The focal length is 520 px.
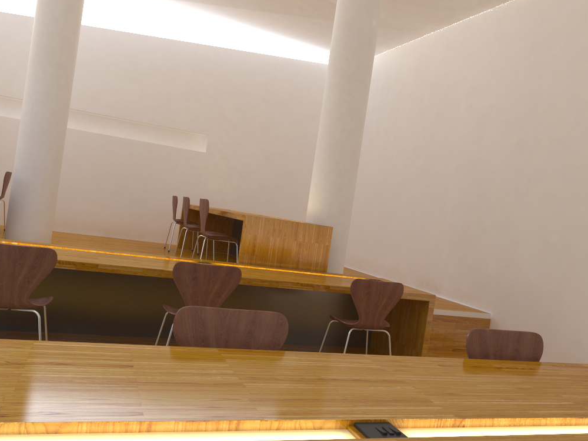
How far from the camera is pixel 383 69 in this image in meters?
7.59

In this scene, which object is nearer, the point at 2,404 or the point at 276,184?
the point at 2,404

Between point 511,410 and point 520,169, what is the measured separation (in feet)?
12.9

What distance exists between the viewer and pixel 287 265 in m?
4.21

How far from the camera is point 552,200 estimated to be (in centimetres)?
448

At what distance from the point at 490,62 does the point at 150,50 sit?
4467mm

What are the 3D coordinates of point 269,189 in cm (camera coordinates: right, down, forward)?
(-38, -47, 795)

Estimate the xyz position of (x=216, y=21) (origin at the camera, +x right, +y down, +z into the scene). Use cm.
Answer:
(-111, -283, 741)

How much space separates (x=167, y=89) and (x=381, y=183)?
129 inches

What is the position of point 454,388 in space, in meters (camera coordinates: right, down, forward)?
(0.46, 0.48, 1.50)

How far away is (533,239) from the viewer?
15.1 feet

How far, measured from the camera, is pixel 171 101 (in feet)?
24.2

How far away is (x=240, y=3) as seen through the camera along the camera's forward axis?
6562 mm

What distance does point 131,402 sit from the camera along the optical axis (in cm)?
107

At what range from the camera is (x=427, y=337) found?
12.5 feet

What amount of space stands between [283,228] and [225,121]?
12.8 feet

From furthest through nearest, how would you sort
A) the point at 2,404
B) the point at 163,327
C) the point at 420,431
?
1. the point at 163,327
2. the point at 420,431
3. the point at 2,404

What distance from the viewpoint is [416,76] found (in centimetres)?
673

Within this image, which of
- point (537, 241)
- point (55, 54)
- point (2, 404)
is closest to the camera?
point (2, 404)

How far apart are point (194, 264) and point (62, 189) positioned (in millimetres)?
4830

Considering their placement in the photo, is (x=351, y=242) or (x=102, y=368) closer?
(x=102, y=368)

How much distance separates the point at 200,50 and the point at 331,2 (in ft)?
7.29

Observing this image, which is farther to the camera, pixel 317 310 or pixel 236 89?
pixel 236 89
